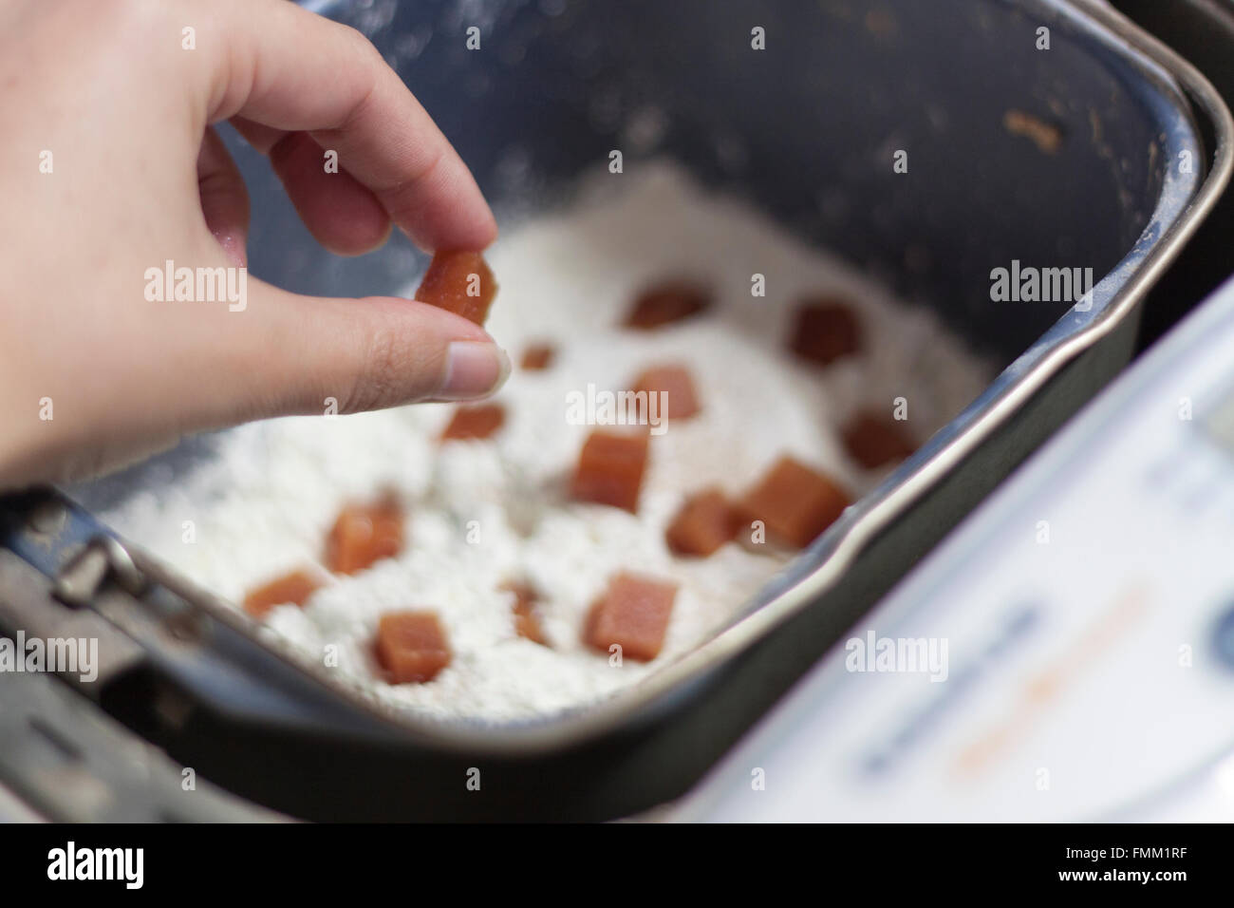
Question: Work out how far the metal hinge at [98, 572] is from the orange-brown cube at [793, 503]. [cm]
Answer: Around 15.2cm

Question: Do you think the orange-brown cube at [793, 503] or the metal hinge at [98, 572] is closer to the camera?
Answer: The metal hinge

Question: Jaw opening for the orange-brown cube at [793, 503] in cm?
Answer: Around 1.8cm

